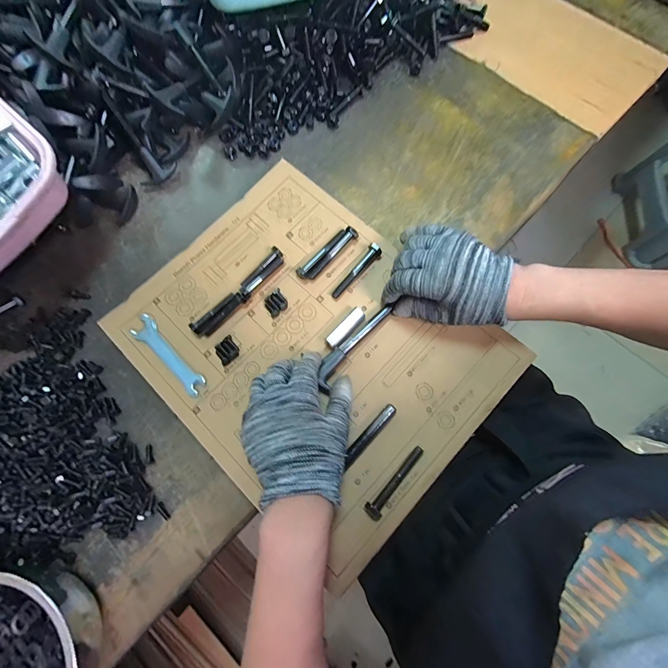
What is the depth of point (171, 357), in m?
0.35
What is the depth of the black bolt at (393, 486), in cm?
30.5
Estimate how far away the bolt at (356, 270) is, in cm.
37.0
